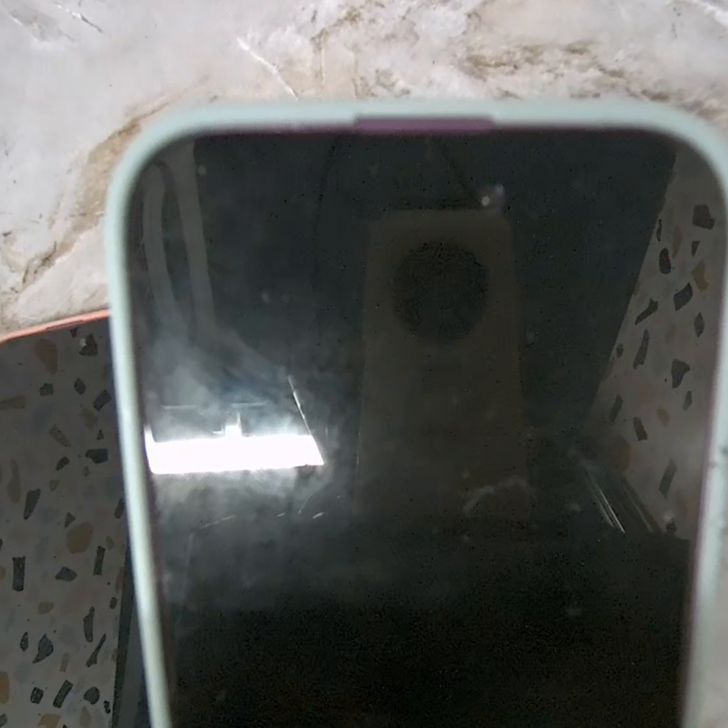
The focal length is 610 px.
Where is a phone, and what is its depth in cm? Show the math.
Position in the image: (415, 485)
Edge pixels: (131, 541), (722, 541)
Apparent size = 722 - 131 = 591 px
True size ≈ 7.7 cm
Depth = focal length × true size / apparent size = 610 × 7.7 / 591 = 7.9 cm
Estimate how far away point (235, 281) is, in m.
0.075
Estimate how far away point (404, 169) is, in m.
0.073
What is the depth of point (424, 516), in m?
0.080
